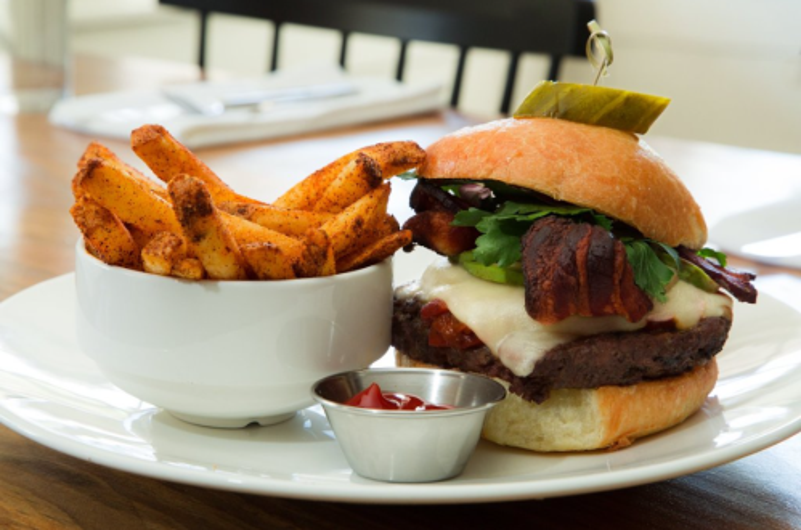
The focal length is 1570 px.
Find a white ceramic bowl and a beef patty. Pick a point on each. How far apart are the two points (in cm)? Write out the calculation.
White ceramic bowl: at (230, 338), depth ≈ 50.1 cm
Beef patty: at (572, 355), depth ≈ 53.0 cm
Difference across the image ≈ 11.2 cm
Depth difference = 53.0 - 50.1 = 2.9 cm
Straight-line distance = √(difference across the image² + depth difference²) = √(11.2² + 2.9²) = 11.6 cm
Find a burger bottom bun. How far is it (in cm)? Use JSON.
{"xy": [596, 413], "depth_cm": 53.0}
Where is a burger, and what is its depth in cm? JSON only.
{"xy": [565, 281], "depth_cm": 52.3}
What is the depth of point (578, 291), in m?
0.525
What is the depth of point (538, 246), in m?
0.536
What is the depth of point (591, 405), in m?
0.534
